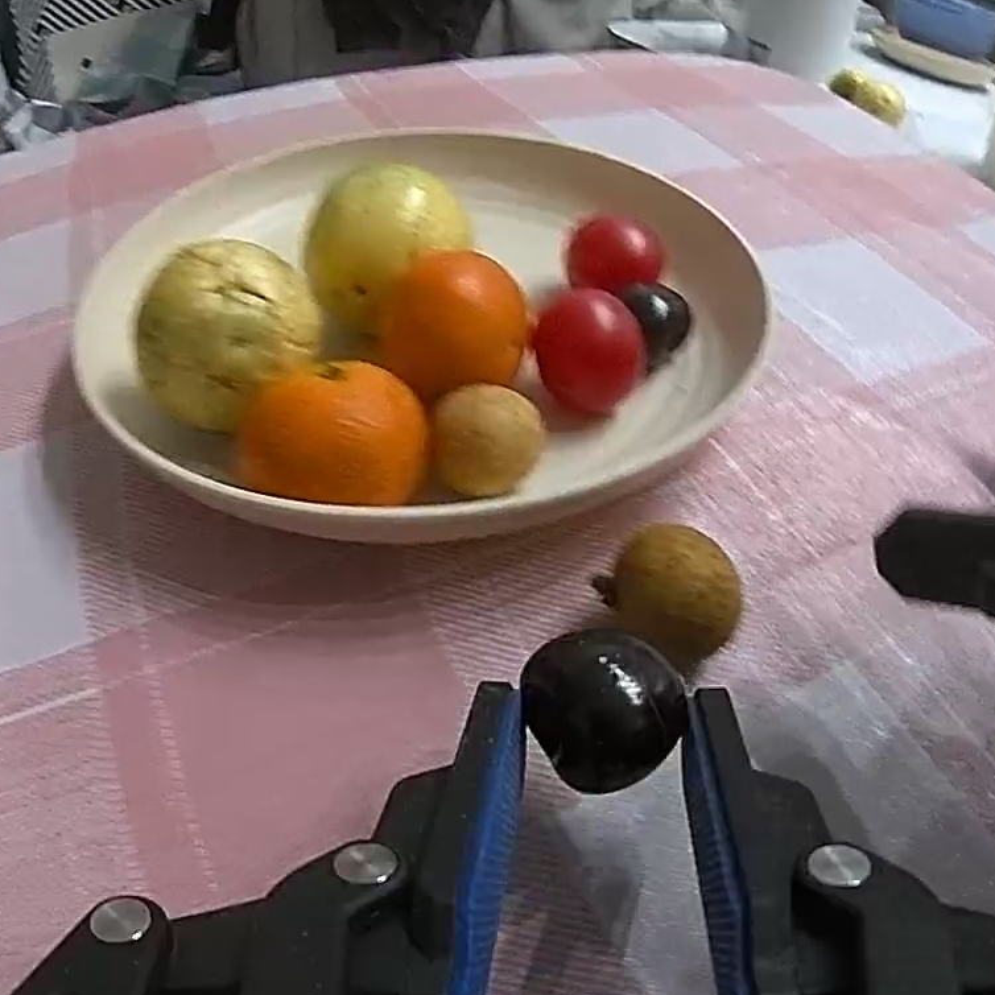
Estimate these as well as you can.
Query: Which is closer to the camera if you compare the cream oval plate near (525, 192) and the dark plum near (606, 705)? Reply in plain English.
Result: Between the cream oval plate near (525, 192) and the dark plum near (606, 705), the lens is nearest to the dark plum.
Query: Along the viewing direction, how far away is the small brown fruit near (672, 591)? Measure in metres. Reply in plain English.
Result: Looking through the camera, the small brown fruit near (672, 591) is about 0.170 m away.
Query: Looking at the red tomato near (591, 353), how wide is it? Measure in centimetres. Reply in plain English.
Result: To grasp the red tomato near (591, 353), the gripper must open about 3.4 cm.
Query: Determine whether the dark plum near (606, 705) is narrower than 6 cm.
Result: Yes.
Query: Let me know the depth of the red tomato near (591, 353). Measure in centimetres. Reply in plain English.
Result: The distance between the lens and the red tomato near (591, 353) is 22.0 cm.
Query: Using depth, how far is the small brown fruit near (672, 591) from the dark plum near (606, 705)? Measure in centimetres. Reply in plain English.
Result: The real-world distance between the small brown fruit near (672, 591) and the dark plum near (606, 705) is approximately 5.4 cm.
